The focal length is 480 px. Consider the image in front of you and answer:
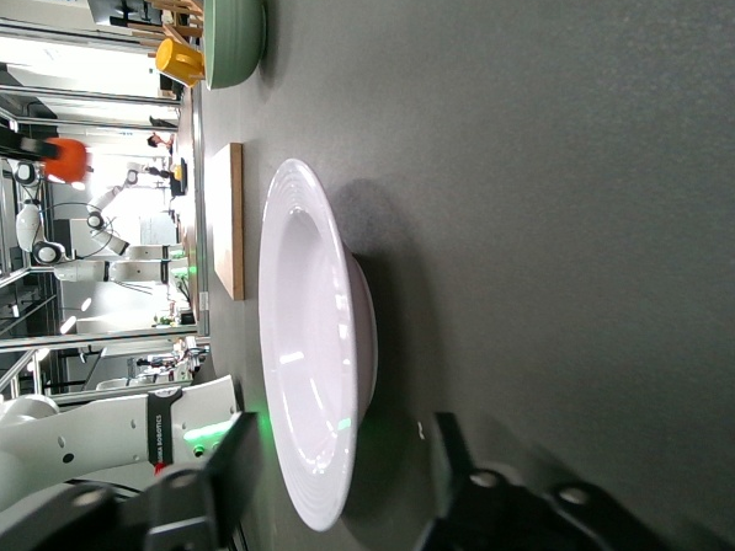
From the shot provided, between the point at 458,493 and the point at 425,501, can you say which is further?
the point at 425,501

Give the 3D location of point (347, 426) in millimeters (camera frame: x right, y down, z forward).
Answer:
(-8, 65, 204)

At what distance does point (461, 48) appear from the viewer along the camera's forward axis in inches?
7.00

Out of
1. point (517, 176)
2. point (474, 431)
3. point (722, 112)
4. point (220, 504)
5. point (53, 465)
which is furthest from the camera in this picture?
point (53, 465)

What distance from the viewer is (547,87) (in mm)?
139

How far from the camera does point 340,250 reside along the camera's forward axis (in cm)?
20.7

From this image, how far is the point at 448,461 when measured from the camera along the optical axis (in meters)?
0.126

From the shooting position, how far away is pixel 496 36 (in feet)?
0.522

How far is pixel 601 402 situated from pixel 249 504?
731mm

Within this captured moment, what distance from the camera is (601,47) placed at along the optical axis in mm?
121

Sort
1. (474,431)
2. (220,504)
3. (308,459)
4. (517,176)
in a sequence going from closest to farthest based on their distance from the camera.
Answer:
1. (220,504)
2. (517,176)
3. (474,431)
4. (308,459)

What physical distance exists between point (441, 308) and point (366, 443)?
12.2 centimetres

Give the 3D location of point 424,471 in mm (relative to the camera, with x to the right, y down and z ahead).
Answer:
(26, 89, 215)

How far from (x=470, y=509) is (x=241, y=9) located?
0.513m

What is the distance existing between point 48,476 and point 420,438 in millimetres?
704

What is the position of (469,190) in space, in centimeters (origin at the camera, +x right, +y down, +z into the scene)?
(3.8, -3.2, 17.7)

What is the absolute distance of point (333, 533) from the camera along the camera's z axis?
0.347m

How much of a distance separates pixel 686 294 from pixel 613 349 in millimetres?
24

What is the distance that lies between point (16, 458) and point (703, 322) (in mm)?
822

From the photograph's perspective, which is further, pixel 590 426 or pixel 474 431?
pixel 474 431

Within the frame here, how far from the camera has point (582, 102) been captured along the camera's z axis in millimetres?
127

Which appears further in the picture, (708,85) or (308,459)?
(308,459)

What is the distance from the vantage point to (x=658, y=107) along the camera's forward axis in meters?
0.108
